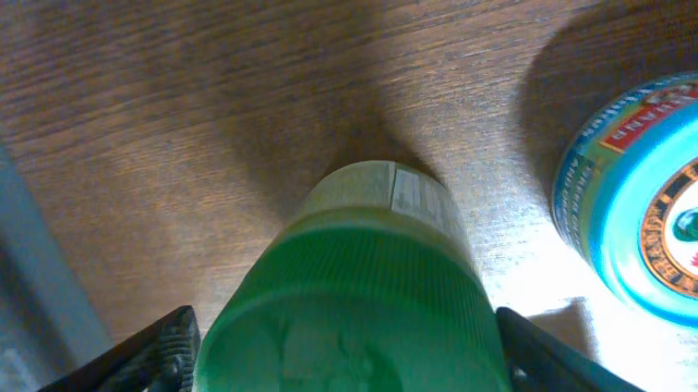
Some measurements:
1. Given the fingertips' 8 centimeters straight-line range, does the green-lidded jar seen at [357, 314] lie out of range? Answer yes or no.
No.
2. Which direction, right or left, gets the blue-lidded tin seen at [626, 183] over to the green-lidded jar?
Left.
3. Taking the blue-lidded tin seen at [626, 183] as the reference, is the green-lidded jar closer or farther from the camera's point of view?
Closer.
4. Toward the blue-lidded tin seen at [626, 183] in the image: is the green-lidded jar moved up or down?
Up.
